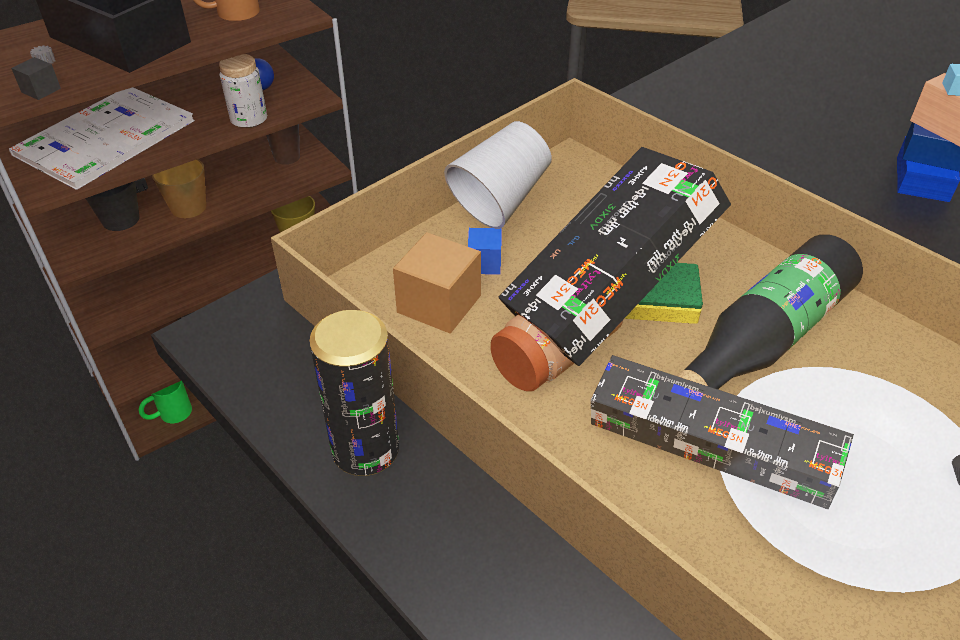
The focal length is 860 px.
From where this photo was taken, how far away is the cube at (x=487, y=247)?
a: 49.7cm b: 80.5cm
b
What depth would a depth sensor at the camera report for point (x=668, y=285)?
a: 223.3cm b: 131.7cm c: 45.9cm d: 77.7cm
d
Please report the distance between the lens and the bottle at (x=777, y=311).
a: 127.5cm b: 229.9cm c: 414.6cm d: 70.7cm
d
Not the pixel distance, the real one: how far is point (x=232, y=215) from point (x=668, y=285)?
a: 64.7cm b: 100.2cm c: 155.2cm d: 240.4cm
b
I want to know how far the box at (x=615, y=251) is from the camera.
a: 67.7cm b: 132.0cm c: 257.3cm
a
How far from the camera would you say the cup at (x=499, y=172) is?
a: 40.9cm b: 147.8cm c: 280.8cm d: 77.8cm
d
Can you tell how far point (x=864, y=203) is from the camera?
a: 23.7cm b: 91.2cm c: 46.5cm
b
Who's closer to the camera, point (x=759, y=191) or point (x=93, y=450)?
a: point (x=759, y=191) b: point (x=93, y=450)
a
